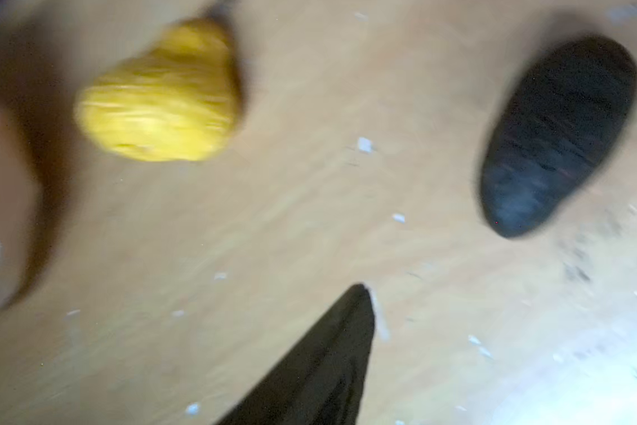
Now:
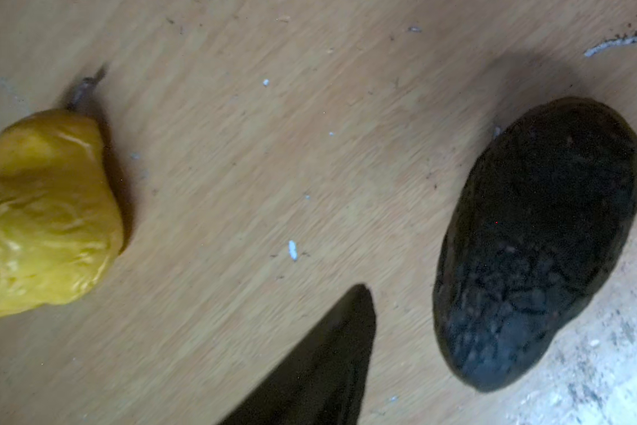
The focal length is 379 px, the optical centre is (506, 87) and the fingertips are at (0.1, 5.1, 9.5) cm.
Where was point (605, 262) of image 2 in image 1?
[606, 144]
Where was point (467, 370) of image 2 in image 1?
[498, 212]
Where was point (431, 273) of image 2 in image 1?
[469, 171]
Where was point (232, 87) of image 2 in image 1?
[333, 16]
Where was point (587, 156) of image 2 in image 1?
[600, 65]
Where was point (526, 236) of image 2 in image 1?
[551, 112]
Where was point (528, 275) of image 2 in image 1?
[550, 141]
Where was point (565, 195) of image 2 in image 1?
[582, 87]
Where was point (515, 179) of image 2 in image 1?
[547, 75]
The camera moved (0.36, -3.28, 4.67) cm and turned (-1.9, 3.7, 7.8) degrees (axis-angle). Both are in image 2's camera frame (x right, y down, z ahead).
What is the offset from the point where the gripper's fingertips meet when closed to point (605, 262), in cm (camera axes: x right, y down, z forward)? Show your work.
Same point in image 1: (606, 144)
Lens distortion: small
Corrected for the turn = (606, 144) rotated by (1.9, -3.7, -7.8) degrees = (586, 118)
Shift in y = 118 - 262 = -144 px
Pixels from centre = 118 - 87 = 31 px
Depth = (focal length * move down - pixels from centre * move ahead) / shift = (379 * (-3.28) - 31 * 4.67) / (-144) = (-1243.12 - 144.77) / (-144) = -1387.89 / (-144) = 9.6 cm
Right of the camera ≈ 2.5 cm
Down from the camera ≈ 4.1 cm
Offset = (right, down, depth) - fingertips = (2.5, 4.1, 9.6) - (0.1, 5.1, 9.5) = (2.4, -1.0, 0.1) cm
Between the fingers? maybe
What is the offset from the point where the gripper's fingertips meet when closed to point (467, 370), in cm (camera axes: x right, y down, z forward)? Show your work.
Same point in image 1: (498, 212)
Lens distortion: small
Corrected for the turn = (498, 212) rotated by (1.9, -3.7, -7.8) degrees = (490, 200)
Shift in y = 200 - 370 = -170 px
Pixels from centre = 200 - 87 = 113 px
Depth = (focal length * move down - pixels from centre * move ahead) / shift = (379 * (-3.28) - 113 * 4.67) / (-170) = (-1243.12 - 527.71) / (-170) = -1770.83 / (-170) = 10.4 cm
Right of the camera ≈ -1.1 cm
Down from the camera ≈ 7.3 cm
Offset = (right, down, depth) - fingertips = (-1.1, 7.3, 10.4) - (0.1, 5.1, 9.5) = (-1.2, 2.2, 0.9) cm
Between the fingers? no
